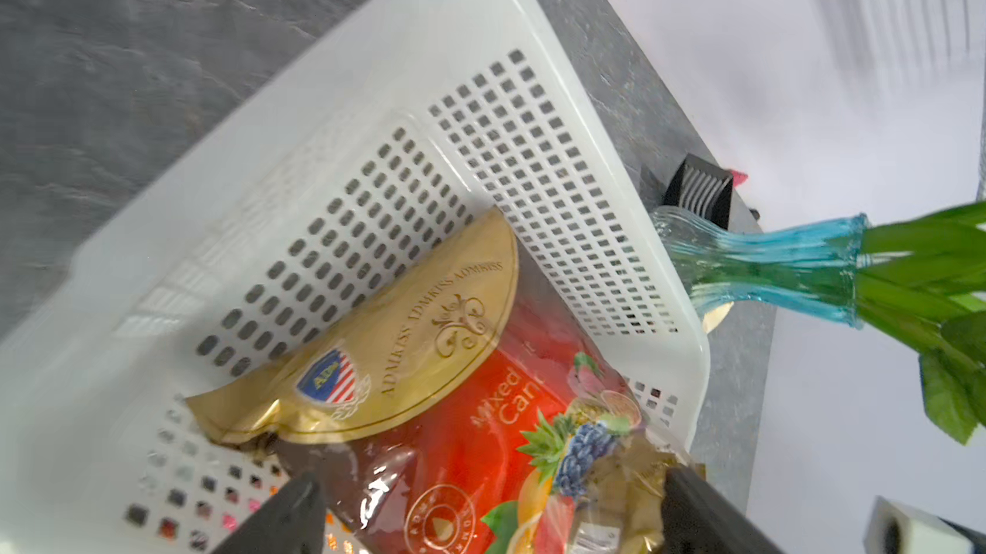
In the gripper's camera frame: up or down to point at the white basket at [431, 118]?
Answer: up
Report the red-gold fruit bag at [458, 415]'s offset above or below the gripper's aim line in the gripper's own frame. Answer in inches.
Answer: 2.3 inches down
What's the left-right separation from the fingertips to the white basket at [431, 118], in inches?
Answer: 1.4 inches left
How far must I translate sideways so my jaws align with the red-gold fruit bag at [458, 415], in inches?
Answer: 0.6 inches left
